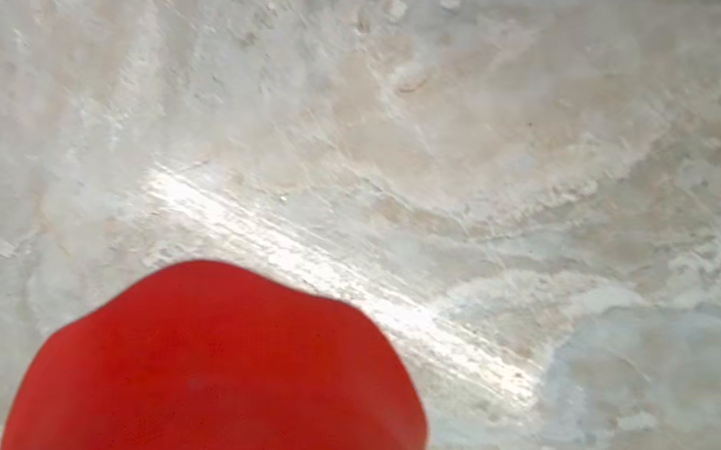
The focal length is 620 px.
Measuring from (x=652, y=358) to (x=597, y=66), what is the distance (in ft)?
0.28

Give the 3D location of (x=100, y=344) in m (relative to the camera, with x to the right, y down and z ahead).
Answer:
(-0.035, 0.015, 0.078)

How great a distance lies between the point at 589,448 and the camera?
9.13 inches

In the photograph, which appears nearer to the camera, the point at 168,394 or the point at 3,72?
the point at 168,394

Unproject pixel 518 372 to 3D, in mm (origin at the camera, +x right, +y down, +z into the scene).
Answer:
(50, 46, 230)

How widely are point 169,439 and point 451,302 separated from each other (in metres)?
0.17

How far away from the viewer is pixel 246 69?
223mm

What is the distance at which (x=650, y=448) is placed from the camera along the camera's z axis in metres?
0.23

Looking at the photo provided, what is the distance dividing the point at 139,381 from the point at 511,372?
179 mm

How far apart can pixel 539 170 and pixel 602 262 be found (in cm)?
3.3

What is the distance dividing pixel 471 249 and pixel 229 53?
0.354 ft

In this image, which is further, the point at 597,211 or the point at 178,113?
the point at 178,113

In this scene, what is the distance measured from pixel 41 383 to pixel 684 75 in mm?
182

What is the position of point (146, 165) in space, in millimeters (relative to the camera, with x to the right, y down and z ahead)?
(-92, -24, 246)

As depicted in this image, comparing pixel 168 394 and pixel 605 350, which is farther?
pixel 605 350

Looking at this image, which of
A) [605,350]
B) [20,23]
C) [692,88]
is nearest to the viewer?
[692,88]

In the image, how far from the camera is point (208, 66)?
0.23 m

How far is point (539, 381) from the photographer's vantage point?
0.753 ft

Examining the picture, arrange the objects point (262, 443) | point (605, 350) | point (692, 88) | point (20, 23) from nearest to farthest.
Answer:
point (262, 443)
point (692, 88)
point (605, 350)
point (20, 23)

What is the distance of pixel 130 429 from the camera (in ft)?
0.21

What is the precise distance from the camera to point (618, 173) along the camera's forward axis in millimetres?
203

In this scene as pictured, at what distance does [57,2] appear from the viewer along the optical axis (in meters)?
0.23

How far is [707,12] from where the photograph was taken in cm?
18.6
